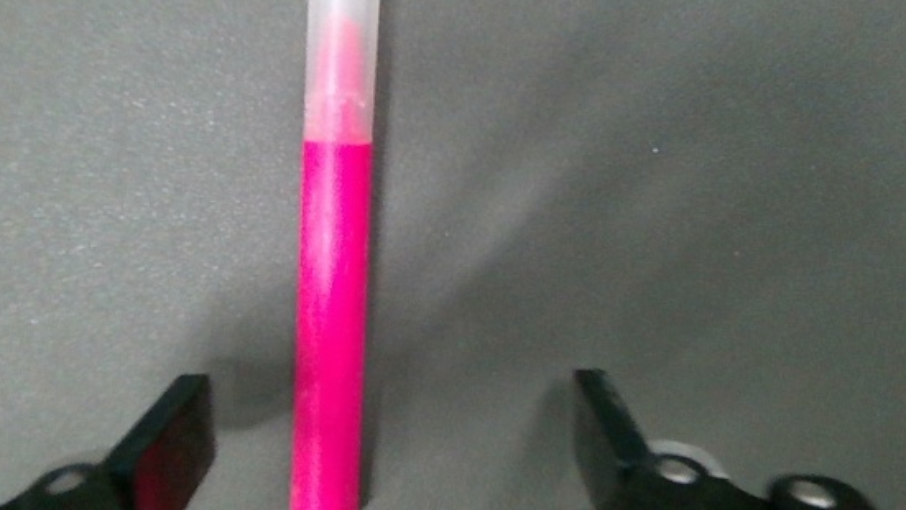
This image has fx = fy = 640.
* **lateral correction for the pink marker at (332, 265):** Left
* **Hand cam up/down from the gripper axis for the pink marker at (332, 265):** Up
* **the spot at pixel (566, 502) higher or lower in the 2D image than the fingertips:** Lower
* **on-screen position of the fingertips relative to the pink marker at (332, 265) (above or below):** Below
